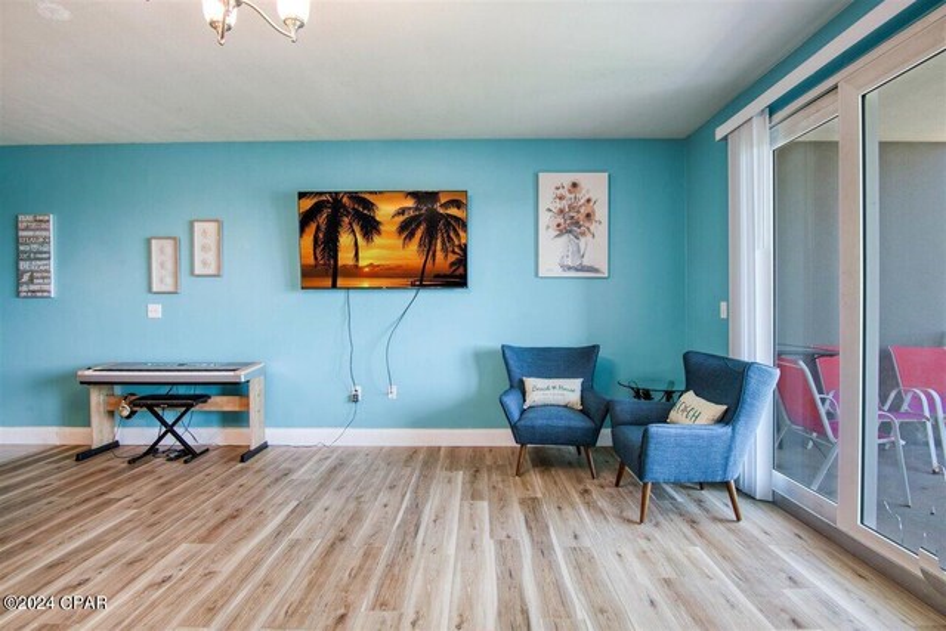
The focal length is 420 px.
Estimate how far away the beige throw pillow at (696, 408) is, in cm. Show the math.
Opposite edges: (672, 408), (727, 408)
Actual size ≈ 33.3 cm
Apparent size = 727 − 672 = 55 px
Distance from the camera = focal length × actual size / apparent size = 420 × 33.3 / 55 = 254.3 cm
